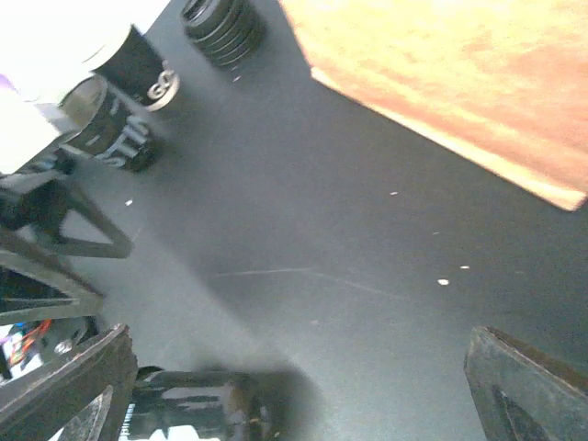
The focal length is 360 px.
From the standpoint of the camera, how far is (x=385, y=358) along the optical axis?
248 millimetres

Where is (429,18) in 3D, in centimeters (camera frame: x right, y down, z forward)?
(7.0, -10.2, 17.9)

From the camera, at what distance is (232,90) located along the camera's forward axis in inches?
17.06

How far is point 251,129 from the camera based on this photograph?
1.292 feet

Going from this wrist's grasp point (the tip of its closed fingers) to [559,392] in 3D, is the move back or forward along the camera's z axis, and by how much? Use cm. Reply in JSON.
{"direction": "back", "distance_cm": 3.4}

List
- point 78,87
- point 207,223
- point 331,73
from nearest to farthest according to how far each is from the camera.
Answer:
point 331,73 < point 207,223 < point 78,87

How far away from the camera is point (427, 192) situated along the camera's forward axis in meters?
0.278

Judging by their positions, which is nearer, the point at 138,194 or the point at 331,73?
the point at 331,73

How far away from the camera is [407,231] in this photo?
27.4 cm

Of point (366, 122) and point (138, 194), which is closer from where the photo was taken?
point (366, 122)

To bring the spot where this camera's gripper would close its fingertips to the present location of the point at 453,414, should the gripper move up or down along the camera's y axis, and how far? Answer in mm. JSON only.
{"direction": "down", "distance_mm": 85}

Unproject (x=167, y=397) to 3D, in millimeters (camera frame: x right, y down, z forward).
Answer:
(-80, 114, 232)

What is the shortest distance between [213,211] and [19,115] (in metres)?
0.192

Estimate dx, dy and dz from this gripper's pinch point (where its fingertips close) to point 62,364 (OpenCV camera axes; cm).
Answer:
(-4.8, -0.5, -2.5)

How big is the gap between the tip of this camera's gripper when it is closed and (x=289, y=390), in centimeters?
19.7

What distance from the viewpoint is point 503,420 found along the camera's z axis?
79mm

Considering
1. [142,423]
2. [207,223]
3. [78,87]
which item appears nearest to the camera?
[142,423]

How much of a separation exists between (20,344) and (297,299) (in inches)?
14.04

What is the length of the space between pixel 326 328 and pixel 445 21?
21.1cm

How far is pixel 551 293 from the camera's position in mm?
218

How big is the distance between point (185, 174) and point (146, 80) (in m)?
0.139

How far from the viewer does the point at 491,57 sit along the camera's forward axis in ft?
0.562

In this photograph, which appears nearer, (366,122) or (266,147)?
(366,122)

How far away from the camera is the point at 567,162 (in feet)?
0.646

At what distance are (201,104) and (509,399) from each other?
446 mm

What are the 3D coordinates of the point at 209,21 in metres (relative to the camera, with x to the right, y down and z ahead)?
(-0.091, -0.225, 0.402)

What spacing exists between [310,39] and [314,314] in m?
0.225
